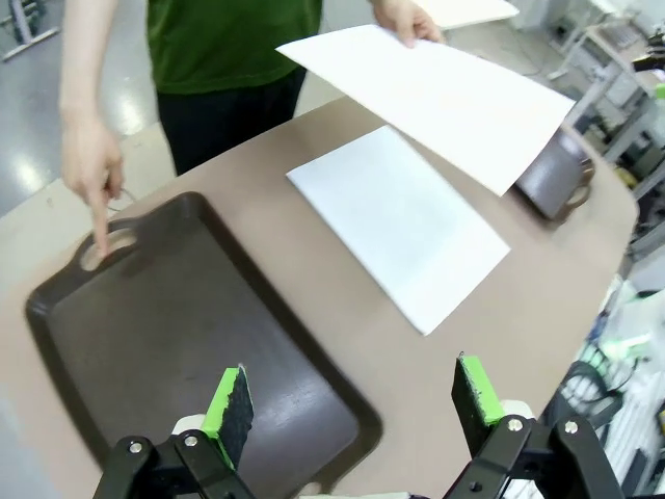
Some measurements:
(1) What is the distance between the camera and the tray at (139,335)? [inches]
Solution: 15.5 in
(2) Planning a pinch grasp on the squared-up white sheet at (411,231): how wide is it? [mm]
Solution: 294 mm
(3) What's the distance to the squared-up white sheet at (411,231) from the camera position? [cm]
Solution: 53.3 cm
